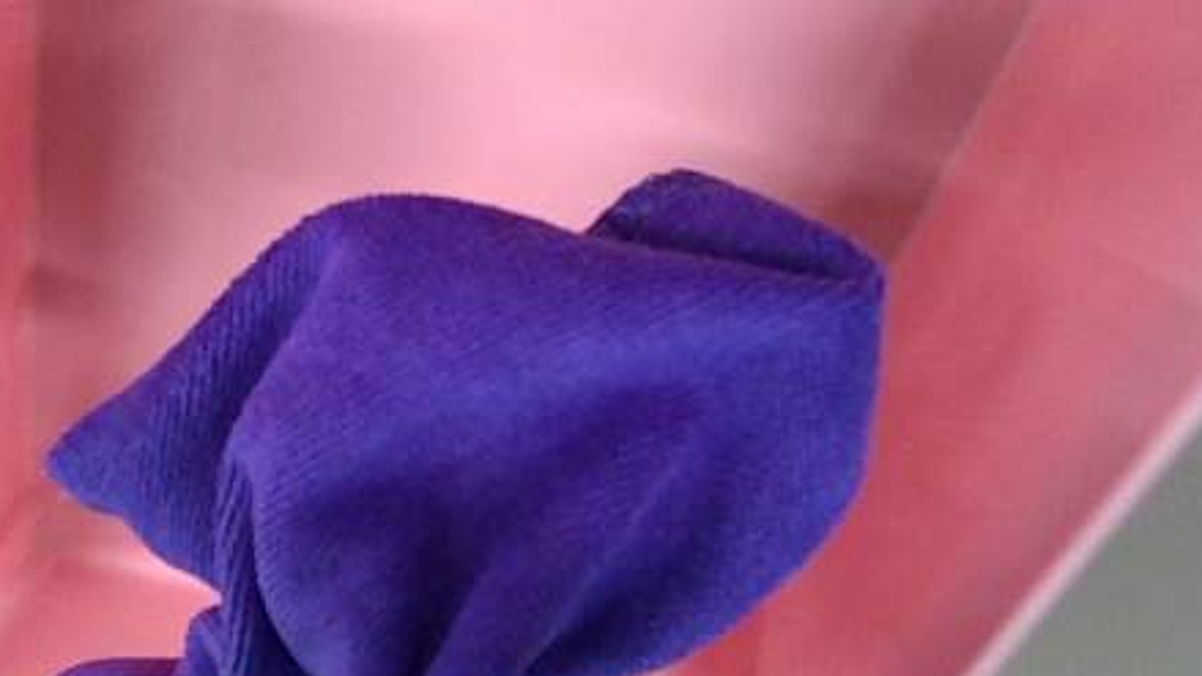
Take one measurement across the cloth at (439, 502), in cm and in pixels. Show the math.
Physical span ≈ 7.7 cm
Edge pixels: (216, 302), (632, 675)
Apparent span = √((632 − 216)² + (675 − 302)²) = 559 px
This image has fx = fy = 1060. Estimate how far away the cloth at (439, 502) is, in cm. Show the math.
Depth = focal length × physical span ÷ apparent span = 1060 × 7.7 ÷ 559 = 14.6 cm
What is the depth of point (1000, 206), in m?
0.23
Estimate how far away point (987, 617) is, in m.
0.20
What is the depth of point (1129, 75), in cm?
19.8
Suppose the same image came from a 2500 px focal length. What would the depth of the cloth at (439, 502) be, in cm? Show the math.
Depth = focal length × physical span ÷ apparent span = 2500 × 7.7 ÷ 559 = 34.4 cm
